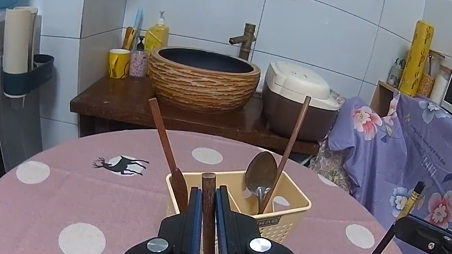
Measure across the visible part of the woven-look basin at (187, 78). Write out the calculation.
Real size: about 34.1 cm
Edges: (148, 71), (254, 90)
Size in pixels = sqrt((254 - 148)^2 + (90 - 71)^2) = 108 px
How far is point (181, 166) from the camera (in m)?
0.544
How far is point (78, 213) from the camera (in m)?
0.362
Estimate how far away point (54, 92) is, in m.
0.782
